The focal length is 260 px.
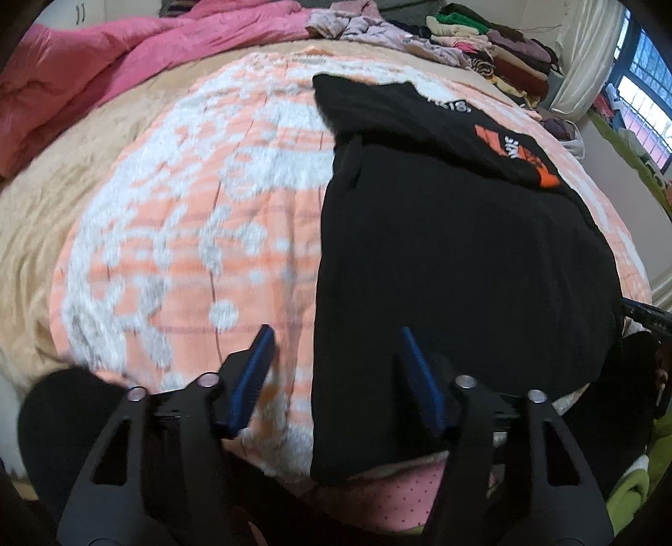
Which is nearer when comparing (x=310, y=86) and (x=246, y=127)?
(x=246, y=127)

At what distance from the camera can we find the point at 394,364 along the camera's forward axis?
127mm

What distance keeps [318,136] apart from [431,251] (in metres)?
0.166

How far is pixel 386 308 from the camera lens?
0.139m

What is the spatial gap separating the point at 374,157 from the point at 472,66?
5.578 feet

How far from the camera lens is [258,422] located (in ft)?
0.368

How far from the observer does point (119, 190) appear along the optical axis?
0.163 meters

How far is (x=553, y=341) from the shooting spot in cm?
14.4

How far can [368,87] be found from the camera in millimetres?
268

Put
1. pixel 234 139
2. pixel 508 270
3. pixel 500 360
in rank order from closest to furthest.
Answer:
pixel 500 360
pixel 508 270
pixel 234 139

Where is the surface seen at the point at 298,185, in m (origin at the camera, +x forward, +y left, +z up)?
(0.188, 0.028, 0.063)

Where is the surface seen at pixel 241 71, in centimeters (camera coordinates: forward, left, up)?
(36.5, 17.9, 37.7)

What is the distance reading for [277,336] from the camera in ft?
0.437

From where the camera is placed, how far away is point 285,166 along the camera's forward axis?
197 millimetres

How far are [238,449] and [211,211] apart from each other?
14.8 cm

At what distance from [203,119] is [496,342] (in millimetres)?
360

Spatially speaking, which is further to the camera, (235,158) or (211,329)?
(235,158)
